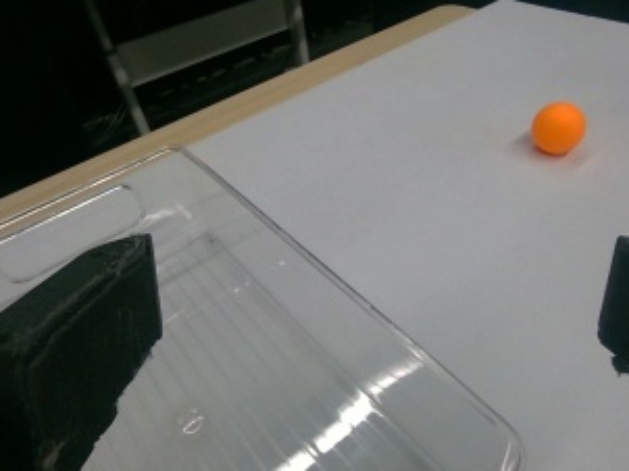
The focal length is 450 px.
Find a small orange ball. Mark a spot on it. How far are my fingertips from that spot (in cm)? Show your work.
Where the fingertips would meet: pixel (378, 251), depth: about 11.4 cm
Small orange ball: pixel (559, 121), depth: about 35.1 cm
Forward = object depth - fingertip depth = 35.1 - 11.4 = 23.7 cm
Right of the fingertips: about 16.2 cm
Down from the fingertips: about -8.5 cm
Total distance = sqrt(forward^2 + right^2 + down^2) = sqrt(23.7^2 + 16.2^2 + (-8.5)^2) = 29.9 cm
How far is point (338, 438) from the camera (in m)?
0.223
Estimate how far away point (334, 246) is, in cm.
32.5
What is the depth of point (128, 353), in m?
0.075
